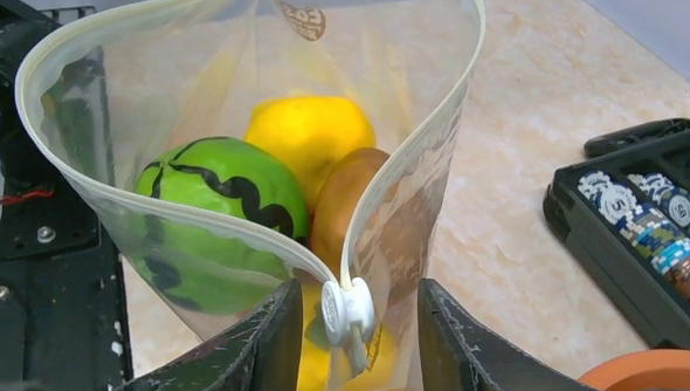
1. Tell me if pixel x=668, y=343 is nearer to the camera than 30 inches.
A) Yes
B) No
A)
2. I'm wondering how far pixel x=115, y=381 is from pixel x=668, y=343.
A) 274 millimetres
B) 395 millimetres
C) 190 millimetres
B)
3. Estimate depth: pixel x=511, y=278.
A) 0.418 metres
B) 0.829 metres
A)
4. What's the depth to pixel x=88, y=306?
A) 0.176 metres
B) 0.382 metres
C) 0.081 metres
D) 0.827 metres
B)
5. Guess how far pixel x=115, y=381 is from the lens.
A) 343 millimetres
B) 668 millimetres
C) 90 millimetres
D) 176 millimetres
A)
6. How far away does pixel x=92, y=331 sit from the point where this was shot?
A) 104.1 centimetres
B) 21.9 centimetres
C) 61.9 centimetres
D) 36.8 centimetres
D)
